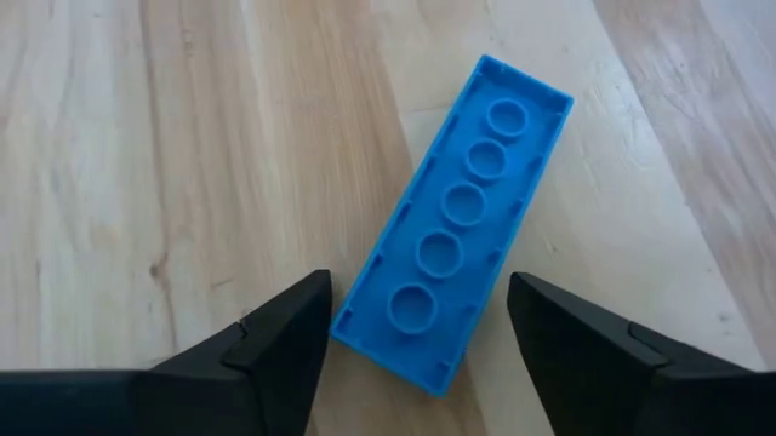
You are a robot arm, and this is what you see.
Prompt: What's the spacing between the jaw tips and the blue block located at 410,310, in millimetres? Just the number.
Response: 20

